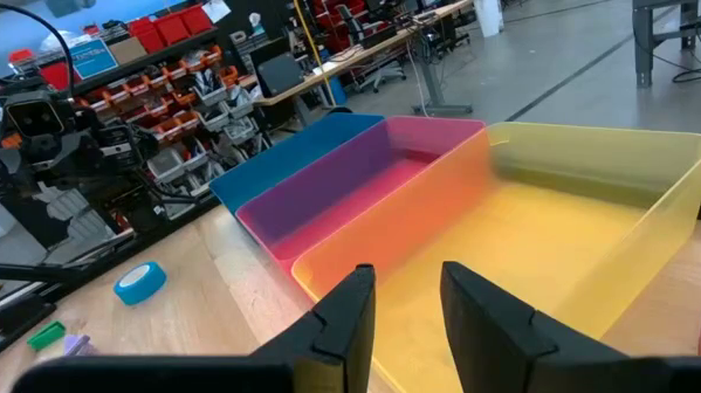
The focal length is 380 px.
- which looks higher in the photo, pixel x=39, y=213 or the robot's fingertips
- Pixel x=39, y=213.
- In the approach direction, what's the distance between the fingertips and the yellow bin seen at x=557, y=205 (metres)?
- 0.22 m.
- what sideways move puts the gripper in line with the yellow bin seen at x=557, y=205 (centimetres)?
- Right: 16 cm.
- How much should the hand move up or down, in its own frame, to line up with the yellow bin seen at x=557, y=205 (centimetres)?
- Down: 6 cm.
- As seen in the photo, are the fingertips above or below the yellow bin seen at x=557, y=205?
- Below.
